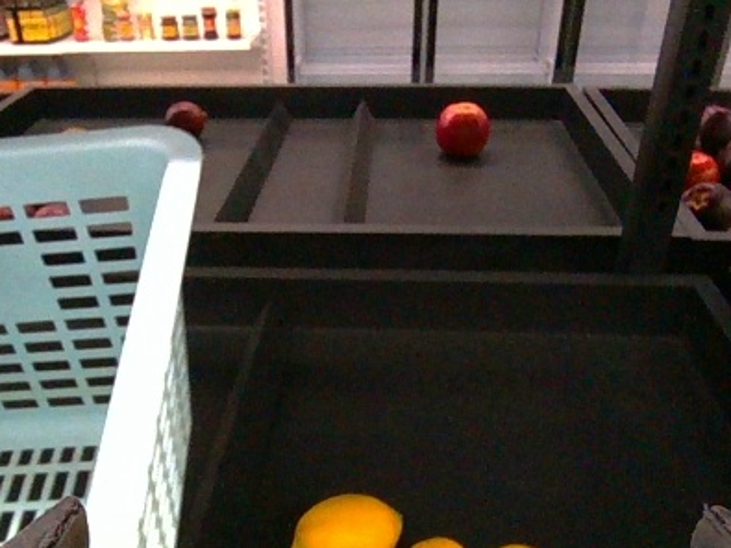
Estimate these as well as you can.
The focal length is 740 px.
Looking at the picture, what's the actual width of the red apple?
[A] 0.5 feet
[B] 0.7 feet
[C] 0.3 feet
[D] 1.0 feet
[C] 0.3 feet
